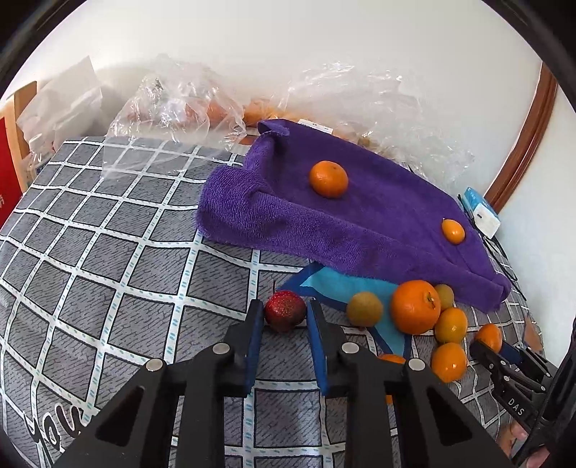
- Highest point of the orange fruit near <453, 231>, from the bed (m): 0.03
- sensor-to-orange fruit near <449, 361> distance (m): 0.11
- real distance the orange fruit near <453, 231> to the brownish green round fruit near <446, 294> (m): 0.15
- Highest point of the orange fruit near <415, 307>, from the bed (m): 0.03
